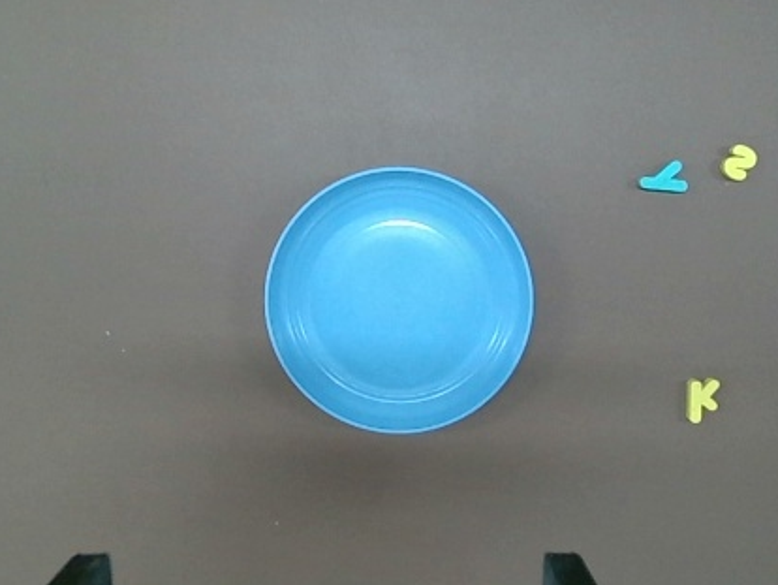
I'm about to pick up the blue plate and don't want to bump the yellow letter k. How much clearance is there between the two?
13.2 centimeters
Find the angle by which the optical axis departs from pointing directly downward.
7°
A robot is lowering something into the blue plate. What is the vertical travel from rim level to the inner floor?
1.6 centimeters
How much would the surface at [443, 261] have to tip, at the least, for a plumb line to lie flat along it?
88°
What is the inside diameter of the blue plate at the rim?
18.5 centimeters
